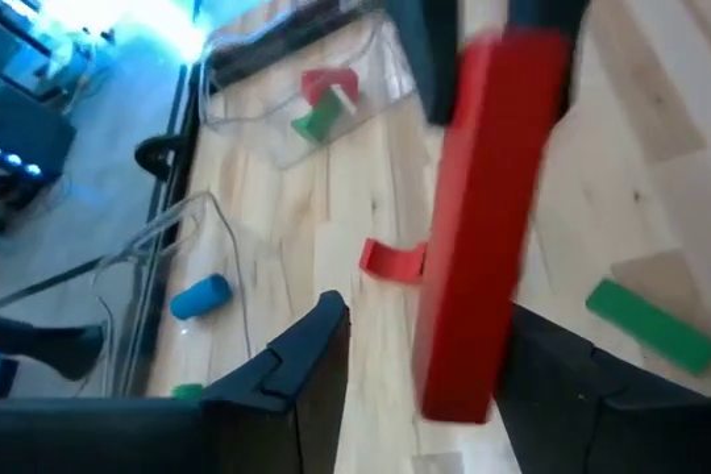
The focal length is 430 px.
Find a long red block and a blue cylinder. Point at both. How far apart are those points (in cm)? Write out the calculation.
Long red block: at (515, 63), depth ~ 7.2 cm
Blue cylinder: at (207, 295), depth ~ 46.3 cm
Difference across the image ~ 22.4 cm
Depth difference = 46.3 - 7.2 = 39.1 cm
Distance = sqrt(difference across the image**2 + depth difference**2) = sqrt(22.4**2 + 39.1**2) = 45.1 cm
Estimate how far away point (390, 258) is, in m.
0.389
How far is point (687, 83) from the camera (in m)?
0.342
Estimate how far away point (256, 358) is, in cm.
7.0
